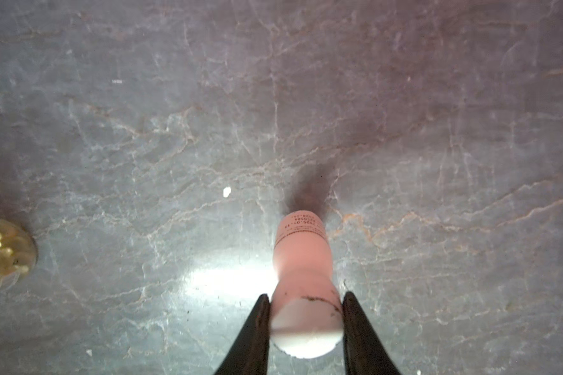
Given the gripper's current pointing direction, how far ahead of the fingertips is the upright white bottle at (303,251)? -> 22 millimetres.
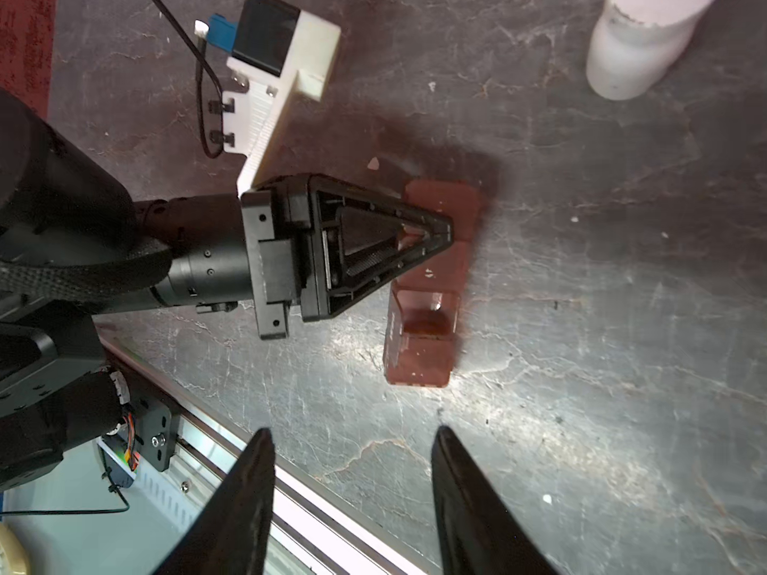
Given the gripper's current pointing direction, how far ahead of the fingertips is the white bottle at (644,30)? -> 81 millimetres.
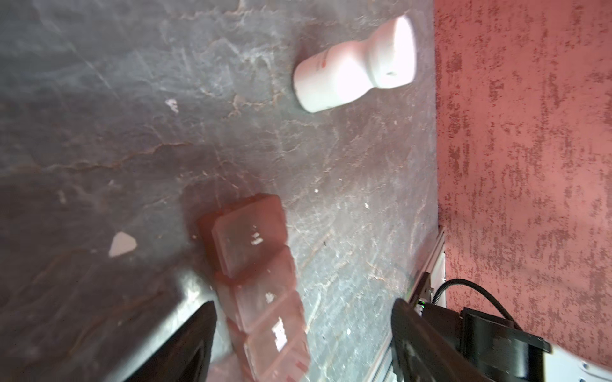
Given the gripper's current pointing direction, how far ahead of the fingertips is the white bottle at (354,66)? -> 80 millimetres.
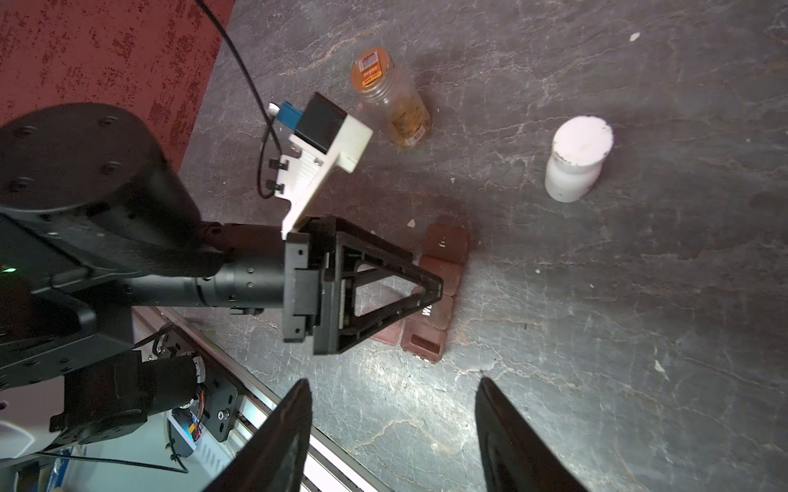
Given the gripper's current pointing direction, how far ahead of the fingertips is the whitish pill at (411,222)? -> 211 millimetres.
